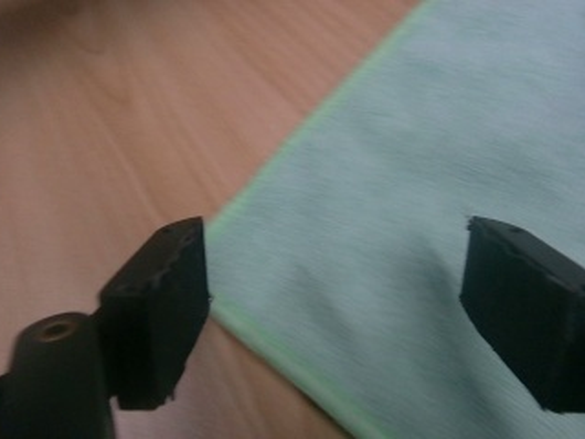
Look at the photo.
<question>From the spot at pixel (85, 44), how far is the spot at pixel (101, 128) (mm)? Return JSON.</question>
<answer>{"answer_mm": 59}</answer>
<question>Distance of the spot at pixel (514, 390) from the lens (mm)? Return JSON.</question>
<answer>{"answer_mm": 106}</answer>
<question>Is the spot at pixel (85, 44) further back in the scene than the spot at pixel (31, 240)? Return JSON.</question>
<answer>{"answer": true}</answer>
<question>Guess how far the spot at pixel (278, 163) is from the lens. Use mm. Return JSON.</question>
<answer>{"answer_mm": 149}</answer>
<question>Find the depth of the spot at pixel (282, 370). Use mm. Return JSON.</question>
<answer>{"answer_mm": 116}</answer>
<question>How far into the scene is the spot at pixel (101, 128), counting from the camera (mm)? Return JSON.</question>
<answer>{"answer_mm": 169}</answer>
